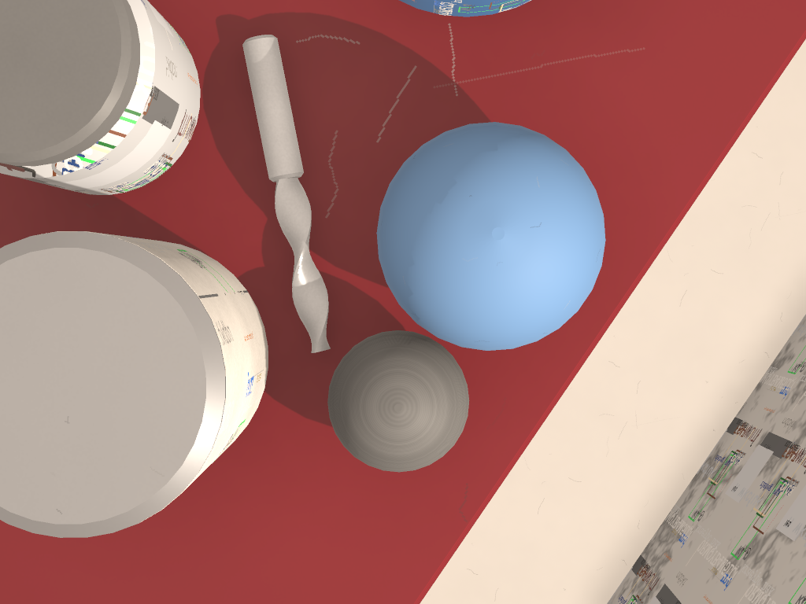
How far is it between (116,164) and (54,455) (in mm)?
87

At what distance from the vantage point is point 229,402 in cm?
33.2

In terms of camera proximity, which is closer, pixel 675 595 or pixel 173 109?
pixel 173 109

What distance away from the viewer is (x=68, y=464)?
31.9 cm

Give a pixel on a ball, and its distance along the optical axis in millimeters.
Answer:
[491,236], 361 millimeters

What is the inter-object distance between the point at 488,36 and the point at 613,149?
0.054m

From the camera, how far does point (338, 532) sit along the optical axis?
1.410 ft

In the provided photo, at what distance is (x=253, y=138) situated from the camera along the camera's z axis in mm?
427

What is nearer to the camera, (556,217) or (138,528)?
(556,217)

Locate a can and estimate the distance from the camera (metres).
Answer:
(117, 377), 0.318 metres

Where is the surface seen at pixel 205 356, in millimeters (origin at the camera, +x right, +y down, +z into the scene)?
(-47, 13, 319)

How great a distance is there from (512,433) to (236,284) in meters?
0.100

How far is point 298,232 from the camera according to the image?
0.419 meters

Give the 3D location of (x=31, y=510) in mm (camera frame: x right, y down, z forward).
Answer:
(-88, 49, 319)

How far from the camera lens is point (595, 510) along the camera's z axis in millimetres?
1358

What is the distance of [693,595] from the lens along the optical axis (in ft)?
3.753

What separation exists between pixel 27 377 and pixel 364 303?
5.31 inches

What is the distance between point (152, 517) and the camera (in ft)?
1.410

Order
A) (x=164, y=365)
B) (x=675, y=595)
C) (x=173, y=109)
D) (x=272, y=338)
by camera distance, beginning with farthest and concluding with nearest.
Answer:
(x=675, y=595) > (x=272, y=338) > (x=173, y=109) > (x=164, y=365)
